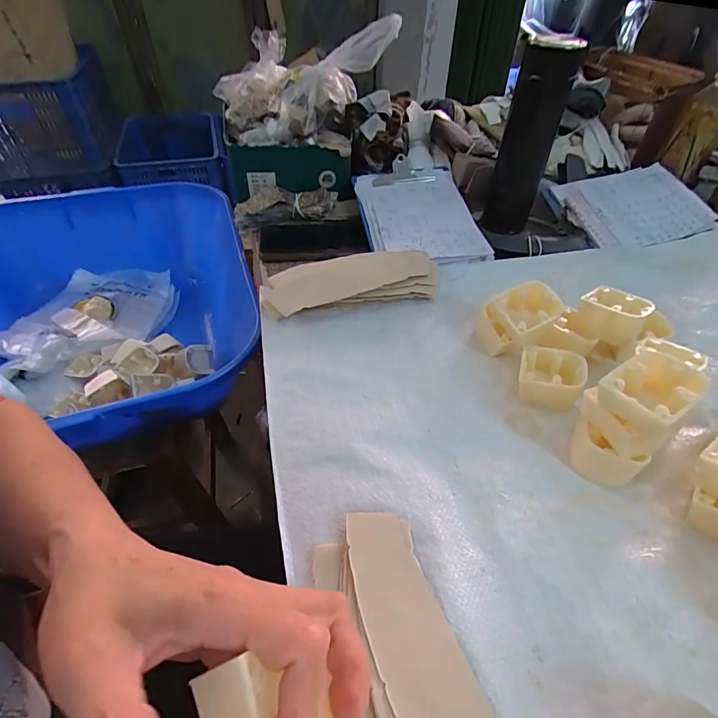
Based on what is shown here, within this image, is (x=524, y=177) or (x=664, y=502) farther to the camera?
(x=524, y=177)

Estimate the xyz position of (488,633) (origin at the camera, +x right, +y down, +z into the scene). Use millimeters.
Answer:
(80, 171, 259)

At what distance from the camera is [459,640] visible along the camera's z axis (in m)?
0.252

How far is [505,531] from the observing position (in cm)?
30.6

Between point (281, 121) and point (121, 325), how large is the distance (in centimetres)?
47.2

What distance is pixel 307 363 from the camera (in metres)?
0.416

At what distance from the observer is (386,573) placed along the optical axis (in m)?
0.268

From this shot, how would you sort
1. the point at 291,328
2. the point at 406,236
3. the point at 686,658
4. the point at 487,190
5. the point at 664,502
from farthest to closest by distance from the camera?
the point at 487,190 → the point at 406,236 → the point at 291,328 → the point at 664,502 → the point at 686,658

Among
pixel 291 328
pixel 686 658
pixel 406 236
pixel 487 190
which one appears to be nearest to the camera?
pixel 686 658

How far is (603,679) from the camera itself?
0.246 meters

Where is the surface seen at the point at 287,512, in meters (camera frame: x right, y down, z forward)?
(-0.054, 0.116, 0.315)

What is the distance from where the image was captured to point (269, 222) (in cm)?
58.1

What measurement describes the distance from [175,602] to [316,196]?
1.775ft

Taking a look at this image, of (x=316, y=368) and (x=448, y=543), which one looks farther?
(x=316, y=368)

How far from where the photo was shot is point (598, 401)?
31.5 cm

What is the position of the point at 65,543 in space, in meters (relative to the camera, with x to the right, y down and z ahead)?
(-0.129, 0.081, 0.183)

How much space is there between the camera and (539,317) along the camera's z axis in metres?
0.401

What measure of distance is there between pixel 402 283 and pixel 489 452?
0.696 feet

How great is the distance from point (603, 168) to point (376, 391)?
0.599 meters

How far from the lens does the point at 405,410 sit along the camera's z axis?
0.376 m

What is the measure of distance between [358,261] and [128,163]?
1.578m

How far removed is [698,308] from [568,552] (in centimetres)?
37.4

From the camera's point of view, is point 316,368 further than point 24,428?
Yes
